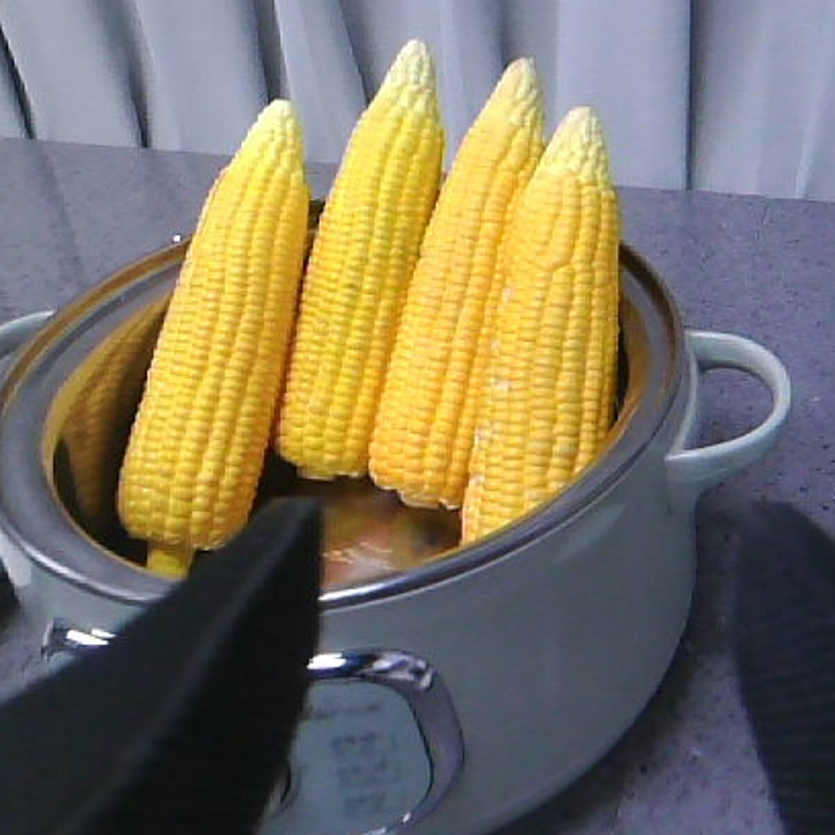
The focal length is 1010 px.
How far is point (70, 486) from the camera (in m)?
0.344
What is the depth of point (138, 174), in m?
0.829
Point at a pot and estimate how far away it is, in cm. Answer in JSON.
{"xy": [484, 670], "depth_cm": 27.9}
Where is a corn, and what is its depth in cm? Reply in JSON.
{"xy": [193, 465], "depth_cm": 37.3}
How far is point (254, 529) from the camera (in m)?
0.105
